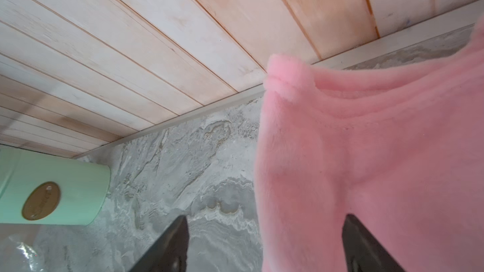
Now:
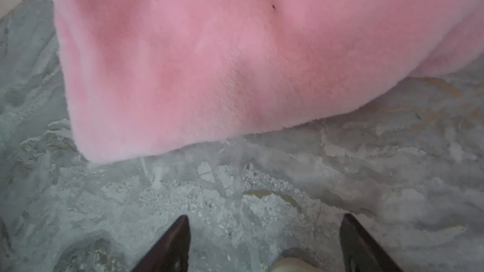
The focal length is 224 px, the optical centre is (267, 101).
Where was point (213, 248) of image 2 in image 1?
out of view
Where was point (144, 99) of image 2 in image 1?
out of view
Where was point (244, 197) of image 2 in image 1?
out of view
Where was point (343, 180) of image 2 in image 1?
out of view
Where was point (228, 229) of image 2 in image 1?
out of view
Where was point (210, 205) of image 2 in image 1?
out of view
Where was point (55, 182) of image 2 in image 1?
out of view
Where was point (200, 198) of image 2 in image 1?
out of view
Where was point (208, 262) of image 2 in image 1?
out of view
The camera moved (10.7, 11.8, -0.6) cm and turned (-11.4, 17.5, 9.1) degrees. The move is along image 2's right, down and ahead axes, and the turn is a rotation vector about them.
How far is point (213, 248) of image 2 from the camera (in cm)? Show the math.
In image 1: out of view, so can't triangulate
Depth by eye ~ 15.3 cm
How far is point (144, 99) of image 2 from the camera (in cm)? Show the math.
In image 1: out of view, so can't triangulate
Depth by eye ~ 12.4 cm
